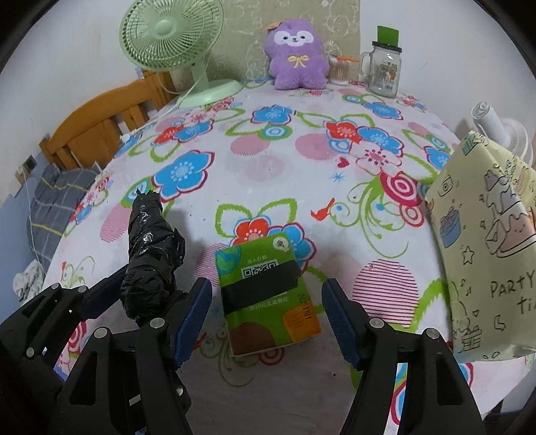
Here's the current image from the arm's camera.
Question: Suppose you list the objects from nearest to farthest relative to the camera. Is the purple plush toy listed earlier than the green tissue pack?
Answer: no

Question: Suppose the purple plush toy and the green tissue pack traded spots. Would the purple plush toy then be nearer the camera than the green tissue pack?
Answer: yes

